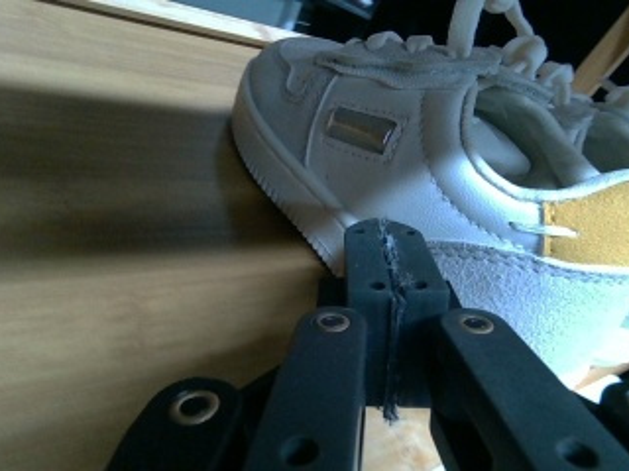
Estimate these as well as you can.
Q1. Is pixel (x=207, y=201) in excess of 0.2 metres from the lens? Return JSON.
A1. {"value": false}

